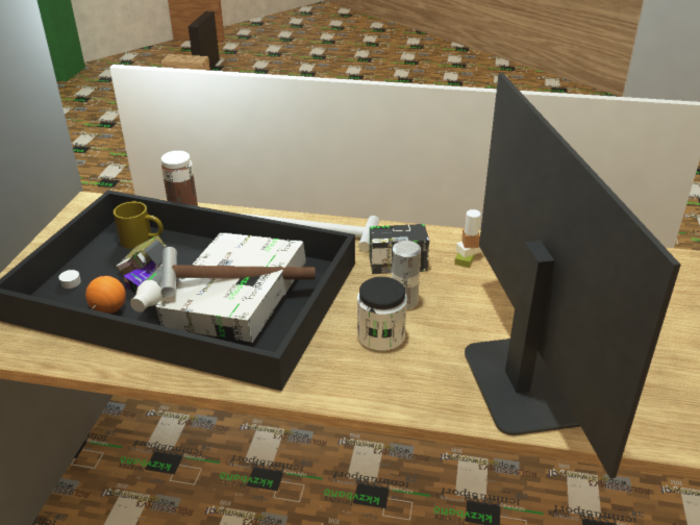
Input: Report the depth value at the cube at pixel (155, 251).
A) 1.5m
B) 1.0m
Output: A)
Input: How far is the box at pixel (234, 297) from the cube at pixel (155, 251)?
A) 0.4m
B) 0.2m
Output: B)
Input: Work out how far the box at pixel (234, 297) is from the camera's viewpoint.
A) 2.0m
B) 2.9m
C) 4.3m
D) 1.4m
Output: D)
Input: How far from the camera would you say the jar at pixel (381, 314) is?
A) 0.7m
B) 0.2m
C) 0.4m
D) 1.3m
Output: D)
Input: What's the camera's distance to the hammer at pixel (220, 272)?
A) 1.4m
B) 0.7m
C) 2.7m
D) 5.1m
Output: A)
